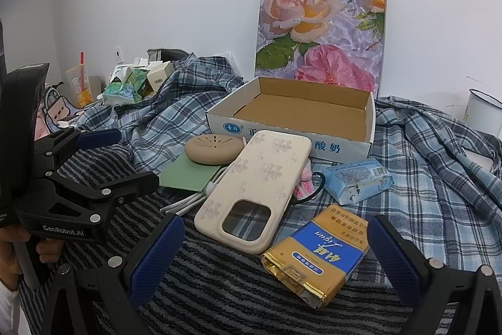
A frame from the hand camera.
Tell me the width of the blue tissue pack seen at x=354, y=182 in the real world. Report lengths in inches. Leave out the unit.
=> 1.6
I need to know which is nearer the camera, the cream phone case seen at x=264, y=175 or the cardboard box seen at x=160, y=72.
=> cream phone case
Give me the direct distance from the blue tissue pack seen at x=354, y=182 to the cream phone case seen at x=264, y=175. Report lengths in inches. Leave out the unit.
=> 3.6
